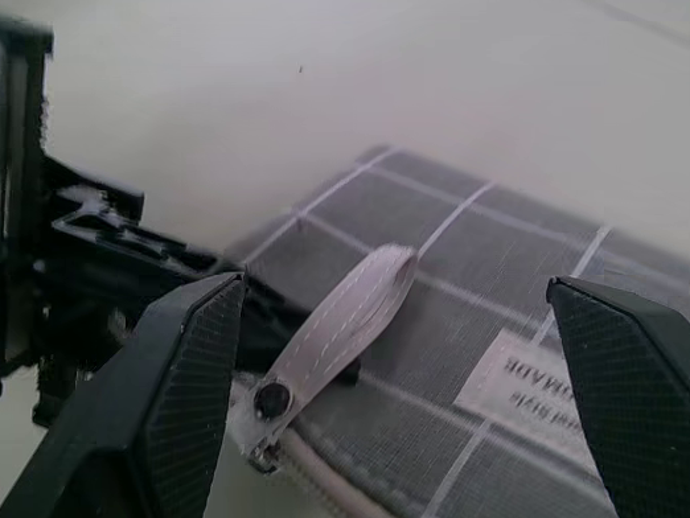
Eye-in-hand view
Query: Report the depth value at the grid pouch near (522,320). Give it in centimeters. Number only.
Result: 14.9
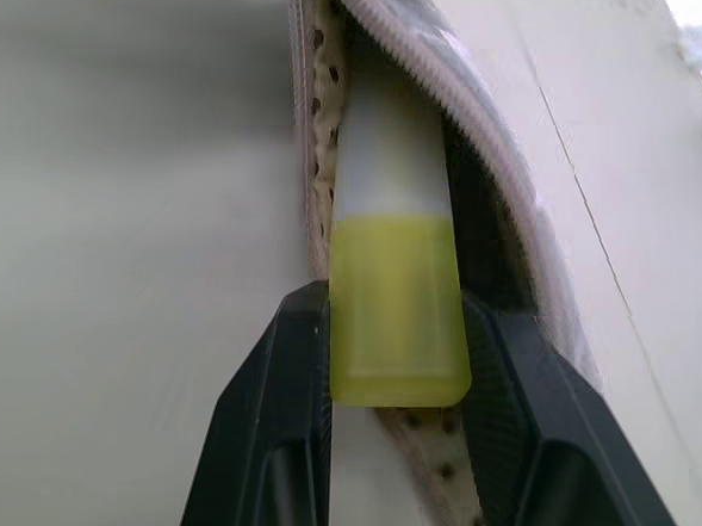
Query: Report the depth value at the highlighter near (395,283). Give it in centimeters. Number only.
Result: 8.6
